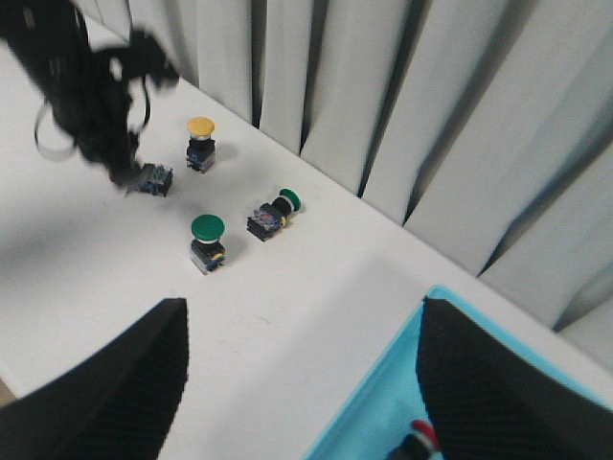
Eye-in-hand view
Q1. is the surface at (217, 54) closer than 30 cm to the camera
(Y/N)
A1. N.

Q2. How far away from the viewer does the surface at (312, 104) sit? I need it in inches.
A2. About 27.7 in.

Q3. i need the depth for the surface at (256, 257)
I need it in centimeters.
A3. About 62.8 cm.

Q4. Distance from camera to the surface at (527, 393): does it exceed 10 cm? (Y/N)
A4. N.

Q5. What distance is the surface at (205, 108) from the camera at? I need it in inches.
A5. About 31.7 in.

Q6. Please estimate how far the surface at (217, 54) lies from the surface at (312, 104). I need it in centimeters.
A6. About 17.7 cm.

